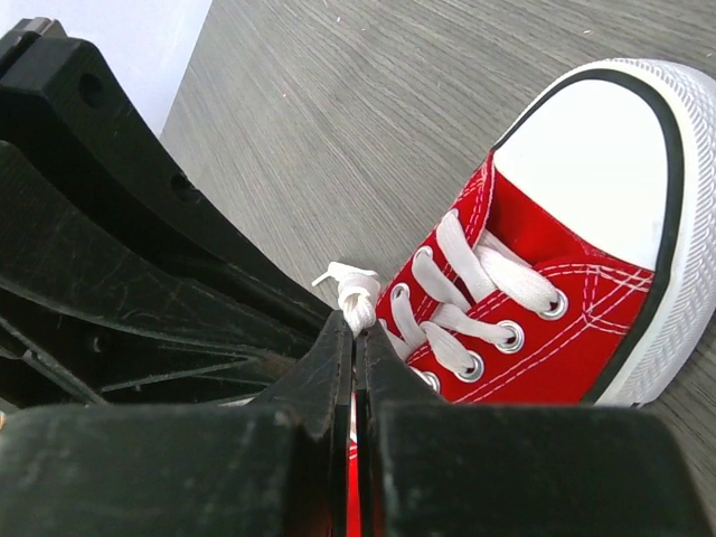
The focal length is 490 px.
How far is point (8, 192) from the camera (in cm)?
9.0
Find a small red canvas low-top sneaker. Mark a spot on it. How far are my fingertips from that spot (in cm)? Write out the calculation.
Where the fingertips would meet: at (355, 325), depth ≈ 14.9 cm
Small red canvas low-top sneaker: at (545, 307), depth ≈ 14.0 cm
Forward = object depth − fingertip depth = 14.0 − 14.9 = -0.9 cm
Right of the fingertips ≈ 5.5 cm
Down from the fingertips ≈ -0.6 cm
Straight-line distance = √(forward² + right² + down²) = √((-0.9)² + 5.5² + (-0.6)²) = 5.6 cm
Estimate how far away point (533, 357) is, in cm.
14.3
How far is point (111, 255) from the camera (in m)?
0.110
